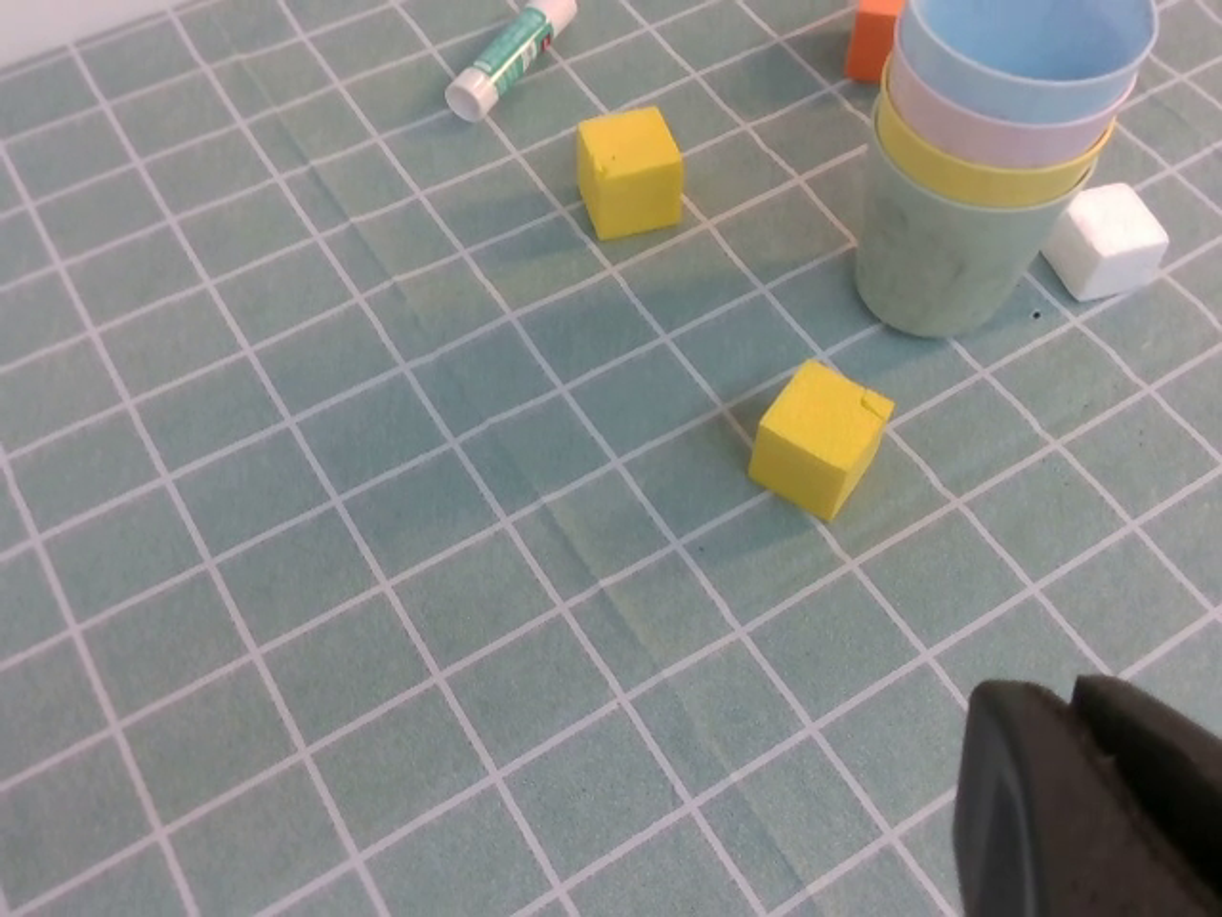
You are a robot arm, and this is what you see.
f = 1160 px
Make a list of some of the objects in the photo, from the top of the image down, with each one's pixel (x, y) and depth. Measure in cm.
- orange cube: [871, 41], 52.4 cm
- white and teal tube: [474, 92], 50.8 cm
- stacked plastic cups: [991, 115], 35.9 cm
- yellow cube: [631, 176], 45.8 cm
- white cube: [1106, 243], 45.3 cm
- yellow cube: [820, 436], 39.5 cm

